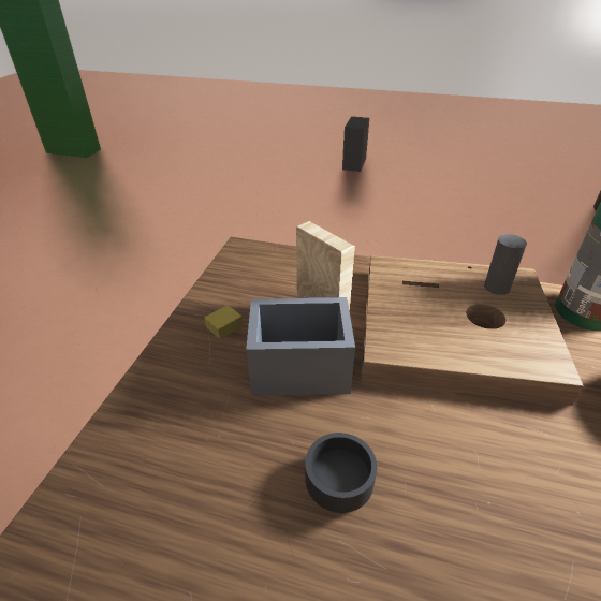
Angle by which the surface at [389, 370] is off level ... 90°
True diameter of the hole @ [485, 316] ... 4 cm
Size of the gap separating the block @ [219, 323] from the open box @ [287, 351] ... 3 cm
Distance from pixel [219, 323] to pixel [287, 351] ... 12 cm
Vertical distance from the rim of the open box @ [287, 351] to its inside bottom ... 5 cm
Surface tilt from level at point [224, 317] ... 1°
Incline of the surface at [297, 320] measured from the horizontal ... 90°
